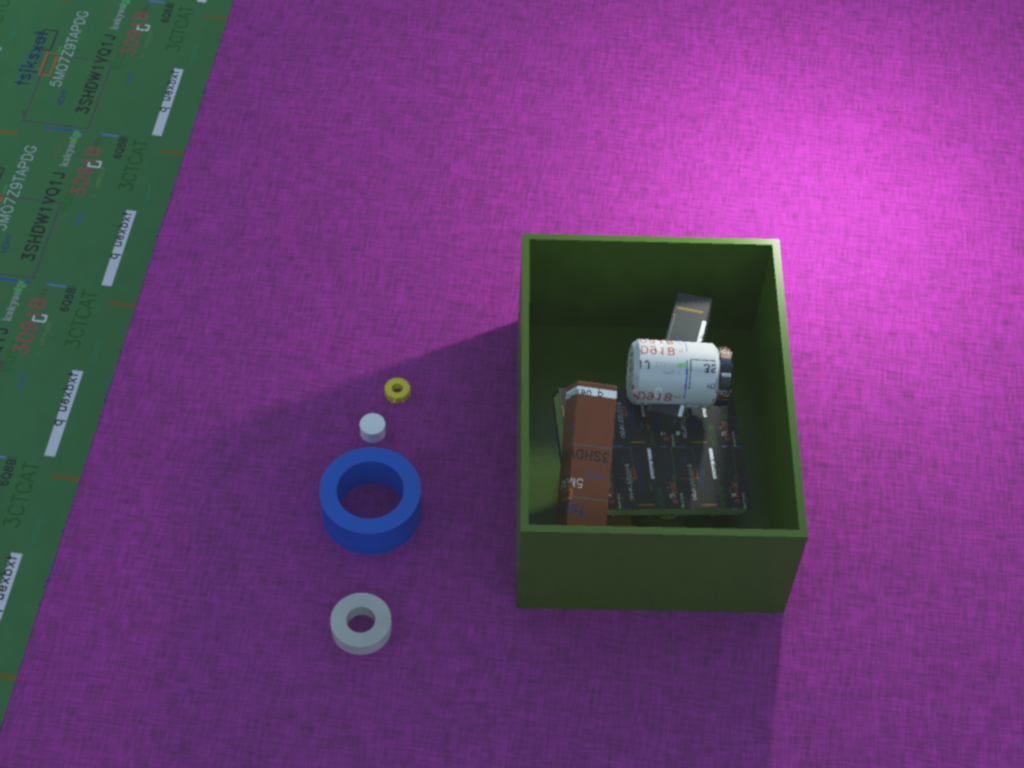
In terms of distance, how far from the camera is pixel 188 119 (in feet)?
11.56

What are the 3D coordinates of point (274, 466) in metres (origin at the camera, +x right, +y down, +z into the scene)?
(-0.278, 0.096, 2.142)

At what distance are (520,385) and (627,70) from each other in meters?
0.66

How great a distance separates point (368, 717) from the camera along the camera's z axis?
196.5cm

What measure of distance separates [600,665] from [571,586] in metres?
0.09

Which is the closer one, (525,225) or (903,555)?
(903,555)

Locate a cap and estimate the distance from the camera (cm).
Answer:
[372,428], 215.4 cm

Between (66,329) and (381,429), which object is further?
(66,329)

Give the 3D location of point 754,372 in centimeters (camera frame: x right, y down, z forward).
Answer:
(29.6, -1.4, 223.4)

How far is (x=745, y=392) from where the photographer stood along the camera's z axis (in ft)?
7.27

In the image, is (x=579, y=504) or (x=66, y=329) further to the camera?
(x=66, y=329)

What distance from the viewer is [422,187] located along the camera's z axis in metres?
2.39

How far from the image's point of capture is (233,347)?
2238 millimetres

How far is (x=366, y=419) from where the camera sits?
2.16 metres

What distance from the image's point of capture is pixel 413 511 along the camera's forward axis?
2.06 metres

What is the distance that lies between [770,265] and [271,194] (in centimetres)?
66.6

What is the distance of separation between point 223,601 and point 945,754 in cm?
80.3

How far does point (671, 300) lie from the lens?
2223mm
